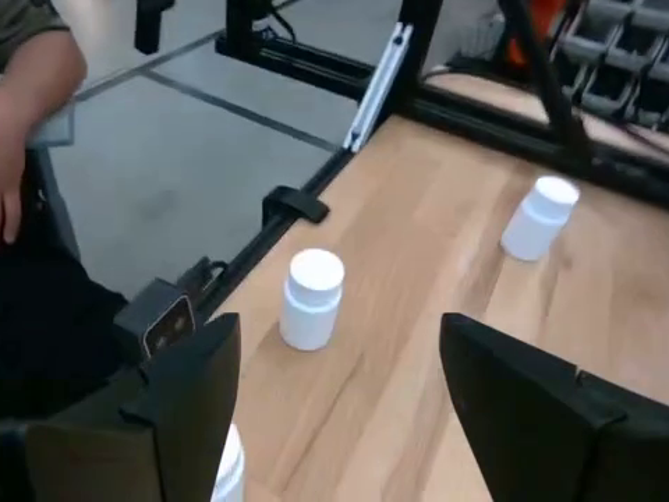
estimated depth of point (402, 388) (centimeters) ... 32.0
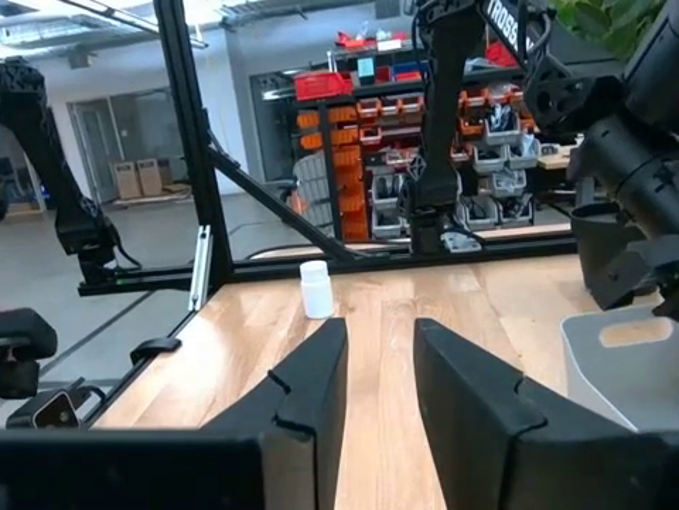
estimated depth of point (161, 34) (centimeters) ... 69.6
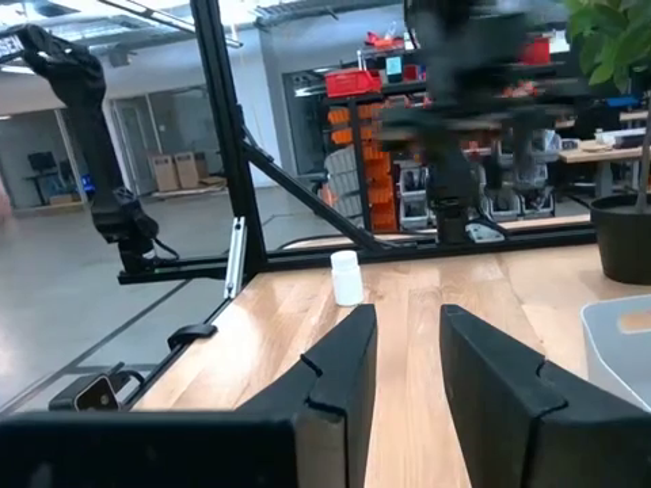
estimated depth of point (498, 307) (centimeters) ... 53.2
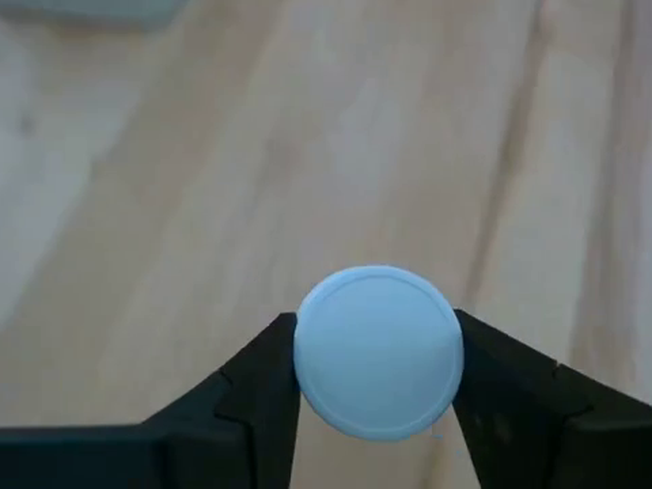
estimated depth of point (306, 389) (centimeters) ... 8.8
